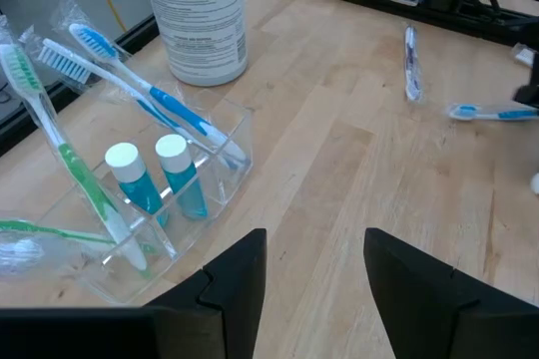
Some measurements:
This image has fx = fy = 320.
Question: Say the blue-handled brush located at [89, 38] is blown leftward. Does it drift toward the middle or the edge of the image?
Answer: The edge

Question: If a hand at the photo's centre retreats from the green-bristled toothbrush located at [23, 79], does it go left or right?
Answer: Right

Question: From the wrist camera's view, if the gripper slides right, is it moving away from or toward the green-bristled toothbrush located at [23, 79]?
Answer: Away from

